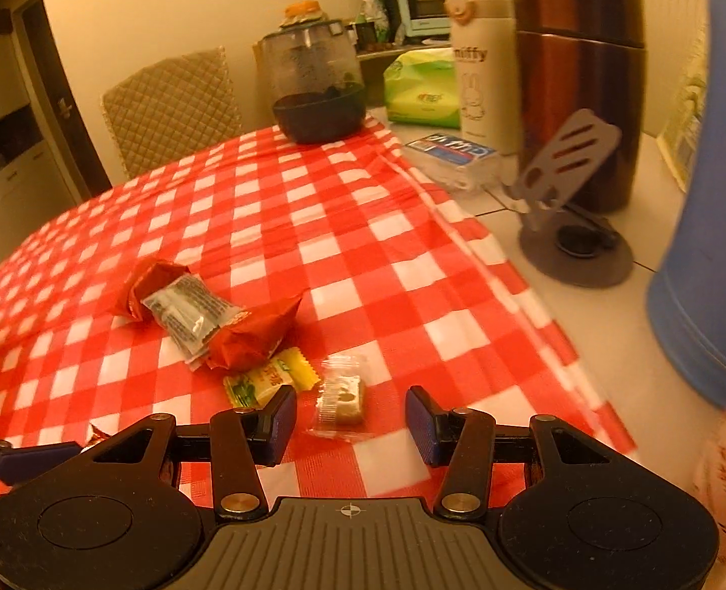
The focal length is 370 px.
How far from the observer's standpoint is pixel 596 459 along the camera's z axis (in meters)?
0.066

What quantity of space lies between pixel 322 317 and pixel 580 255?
176 millimetres

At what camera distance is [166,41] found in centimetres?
96.1

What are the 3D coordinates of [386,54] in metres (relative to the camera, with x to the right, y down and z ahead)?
(0.071, -0.665, 0.886)

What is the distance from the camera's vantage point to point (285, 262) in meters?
0.269

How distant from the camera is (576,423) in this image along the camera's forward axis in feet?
0.474

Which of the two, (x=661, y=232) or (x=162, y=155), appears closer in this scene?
(x=661, y=232)

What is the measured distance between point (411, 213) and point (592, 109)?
0.166 metres

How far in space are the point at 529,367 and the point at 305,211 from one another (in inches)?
8.78

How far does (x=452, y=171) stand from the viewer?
0.298 metres

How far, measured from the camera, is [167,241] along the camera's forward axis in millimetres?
338

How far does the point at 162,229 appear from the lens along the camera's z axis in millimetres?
364

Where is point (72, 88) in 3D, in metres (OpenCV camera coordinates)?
(-1.090, -0.798, 0.941)

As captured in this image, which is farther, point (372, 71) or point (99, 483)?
point (372, 71)

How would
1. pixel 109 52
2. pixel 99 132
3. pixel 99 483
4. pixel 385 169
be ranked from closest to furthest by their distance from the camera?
pixel 99 483, pixel 385 169, pixel 109 52, pixel 99 132

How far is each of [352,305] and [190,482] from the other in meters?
0.136

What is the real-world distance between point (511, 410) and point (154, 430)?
0.477ft

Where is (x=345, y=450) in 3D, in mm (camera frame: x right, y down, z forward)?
(-8, 70, 159)

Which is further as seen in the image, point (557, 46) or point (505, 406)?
point (557, 46)

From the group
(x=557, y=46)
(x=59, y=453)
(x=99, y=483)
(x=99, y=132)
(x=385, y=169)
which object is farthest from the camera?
(x=99, y=132)

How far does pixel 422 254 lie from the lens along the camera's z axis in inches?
9.76

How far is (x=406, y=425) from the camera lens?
16.4 cm

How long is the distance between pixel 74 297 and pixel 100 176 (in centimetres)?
316.9
